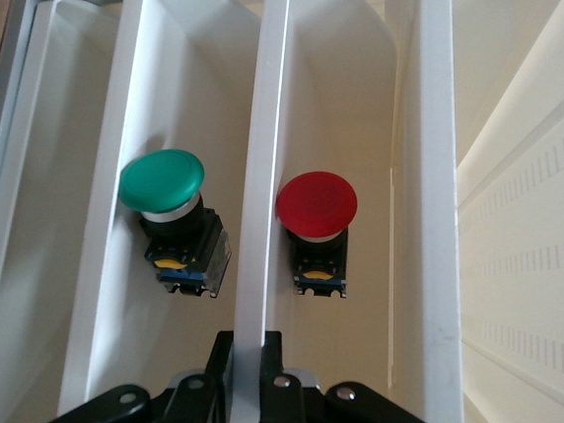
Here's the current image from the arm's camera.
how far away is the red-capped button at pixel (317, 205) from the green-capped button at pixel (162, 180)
7.1 cm.

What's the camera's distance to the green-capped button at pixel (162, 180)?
16.5 cm.

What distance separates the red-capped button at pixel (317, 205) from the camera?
18.0 cm.

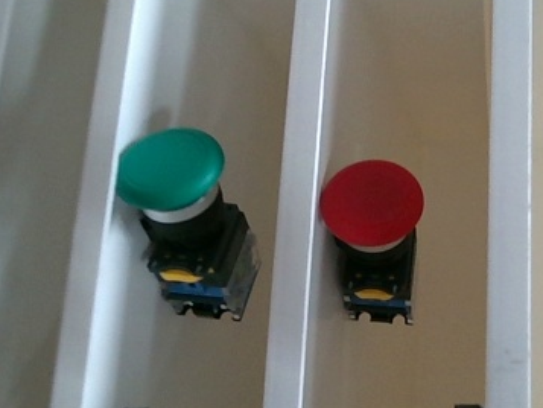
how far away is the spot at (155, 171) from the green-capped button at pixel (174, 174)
0.6 cm.

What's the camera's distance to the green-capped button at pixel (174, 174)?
20.8 cm.

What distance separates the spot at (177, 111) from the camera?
23.6 cm.

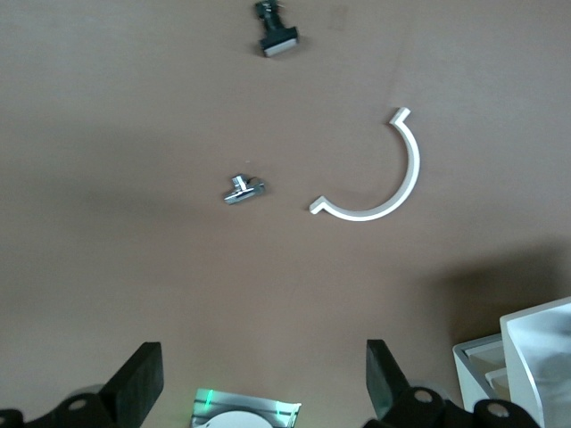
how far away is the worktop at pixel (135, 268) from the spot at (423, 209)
46.6 cm.

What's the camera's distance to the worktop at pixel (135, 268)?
55.5 cm.

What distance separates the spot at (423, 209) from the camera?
53.2 cm.

